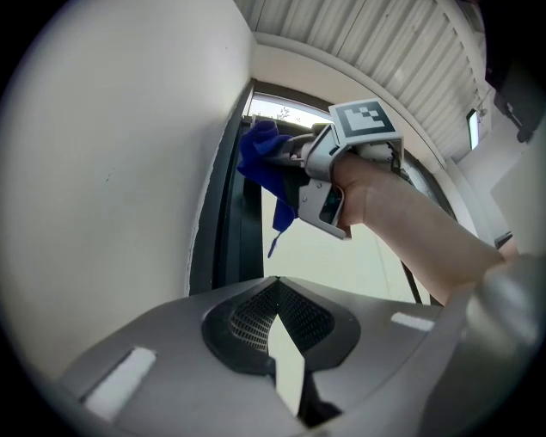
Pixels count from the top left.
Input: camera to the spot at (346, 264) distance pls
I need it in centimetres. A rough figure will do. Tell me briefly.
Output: Relative to the camera, the spot at (346, 264) sits at a depth of 30cm.
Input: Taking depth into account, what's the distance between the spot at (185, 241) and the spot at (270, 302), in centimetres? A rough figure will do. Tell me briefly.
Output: The estimated distance from the spot at (270, 302) to the spot at (185, 241) is 12cm.
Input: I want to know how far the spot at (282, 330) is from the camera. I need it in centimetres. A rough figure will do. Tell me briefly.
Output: The spot at (282, 330) has a depth from the camera of 21cm.
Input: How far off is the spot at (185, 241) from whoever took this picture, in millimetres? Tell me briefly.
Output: The range from the camera to the spot at (185, 241) is 139mm.
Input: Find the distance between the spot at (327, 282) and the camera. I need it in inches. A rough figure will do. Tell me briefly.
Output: The spot at (327, 282) appears at a camera distance of 11in.
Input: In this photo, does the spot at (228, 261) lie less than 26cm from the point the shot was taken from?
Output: Yes
